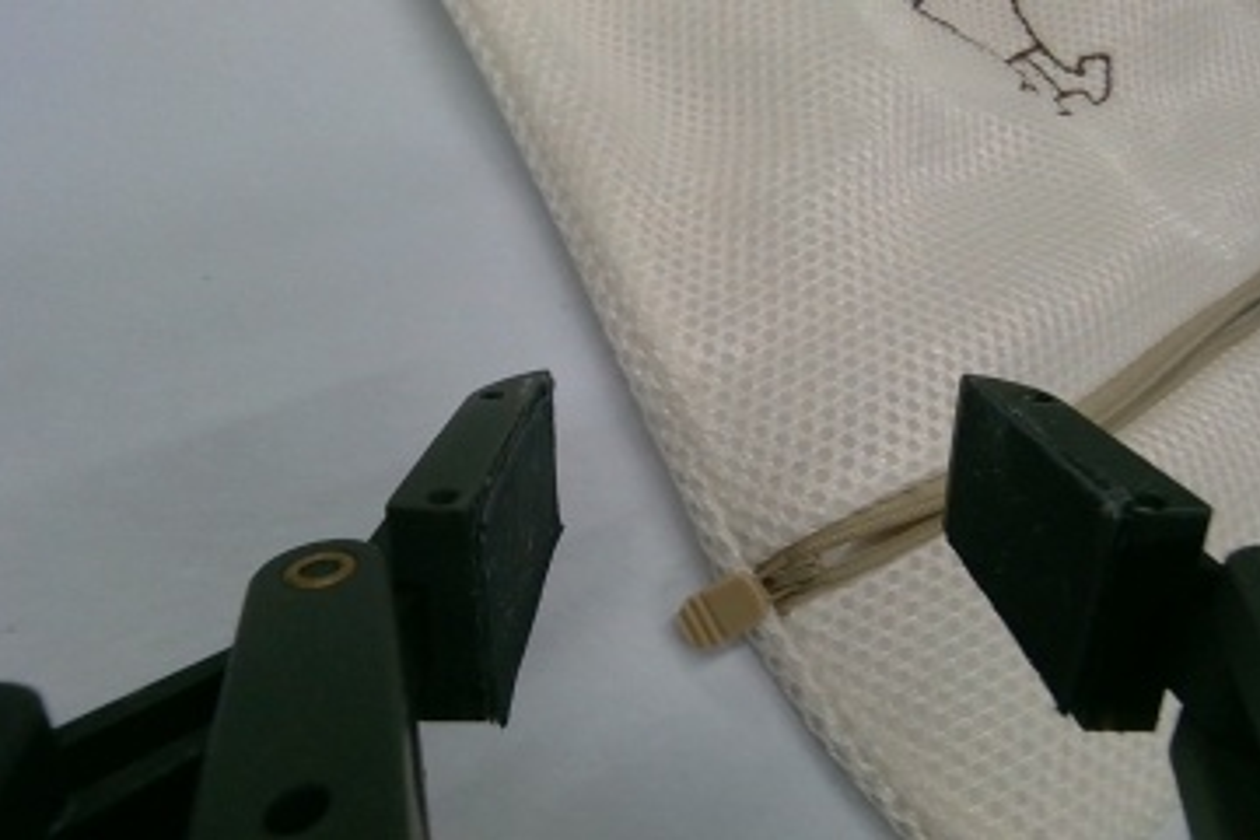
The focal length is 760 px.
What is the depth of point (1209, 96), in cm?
30.5
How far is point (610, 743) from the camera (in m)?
0.141
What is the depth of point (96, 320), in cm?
14.7
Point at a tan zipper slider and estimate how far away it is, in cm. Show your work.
Location: (726, 607)
Endpoints: (684, 635), (763, 588)
Apparent size = √((763 - 684)² + (635 - 588)²) = 92 px
True size ≈ 1.9 cm
Depth = focal length × true size / apparent size = 760 × 1.9 / 92 = 15.7 cm
